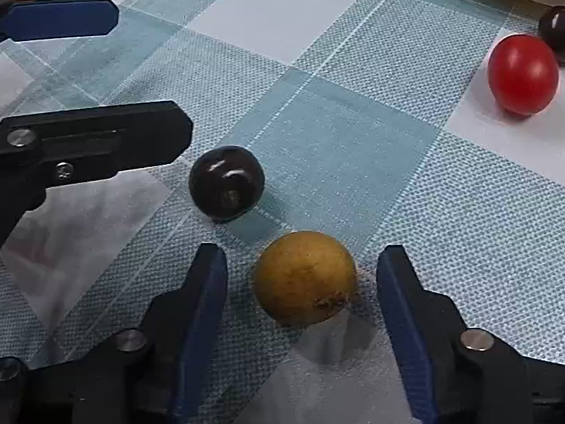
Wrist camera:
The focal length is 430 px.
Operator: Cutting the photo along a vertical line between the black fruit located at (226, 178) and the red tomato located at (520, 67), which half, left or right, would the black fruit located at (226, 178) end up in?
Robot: left
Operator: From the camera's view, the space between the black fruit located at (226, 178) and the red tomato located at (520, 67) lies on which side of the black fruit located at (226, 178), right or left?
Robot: right
